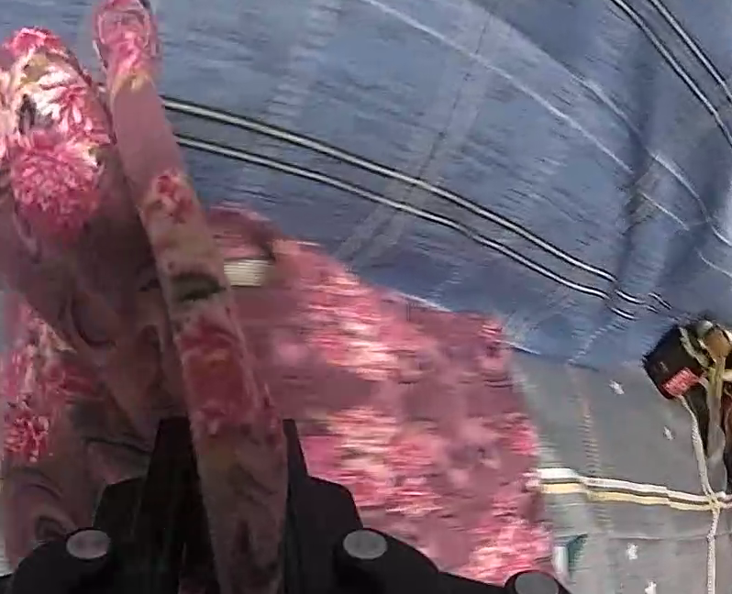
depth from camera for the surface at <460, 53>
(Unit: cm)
approximately 25.6 cm
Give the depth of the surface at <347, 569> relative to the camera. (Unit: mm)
approximately 74 mm
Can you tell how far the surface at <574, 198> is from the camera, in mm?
approximately 338 mm
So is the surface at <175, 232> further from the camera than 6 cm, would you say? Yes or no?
yes
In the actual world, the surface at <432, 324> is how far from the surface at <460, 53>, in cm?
approximately 15.8 cm
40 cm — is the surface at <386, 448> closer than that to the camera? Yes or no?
yes
